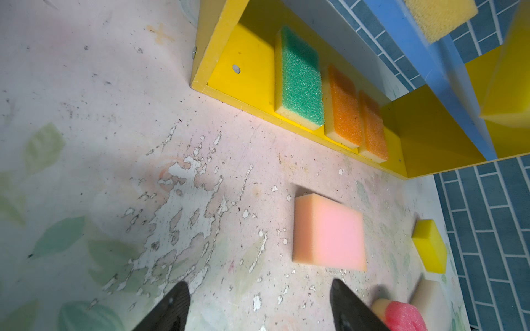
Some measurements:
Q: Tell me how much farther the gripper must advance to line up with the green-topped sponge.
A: 198 millimetres.
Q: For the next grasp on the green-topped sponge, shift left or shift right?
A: Right.
